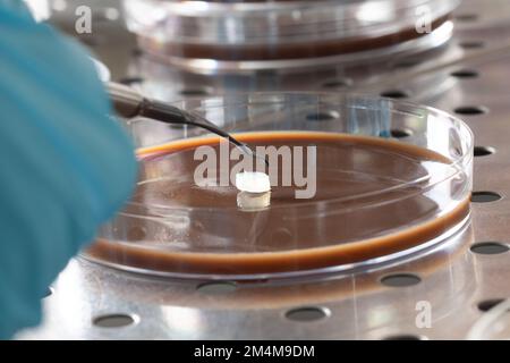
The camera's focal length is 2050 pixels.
Q: Next: overall length of the clear plastic petri dish @ [312, 195]. Roughly is fine. Use a full sentence.
A: The longest measurement of the clear plastic petri dish @ [312, 195] is around 3 inches.
Q: Range to the clear plastic petri dish @ [312, 195]? Roughly is fine. Use a full sentence.
A: The image puts the clear plastic petri dish @ [312, 195] at a depth of 18 inches.
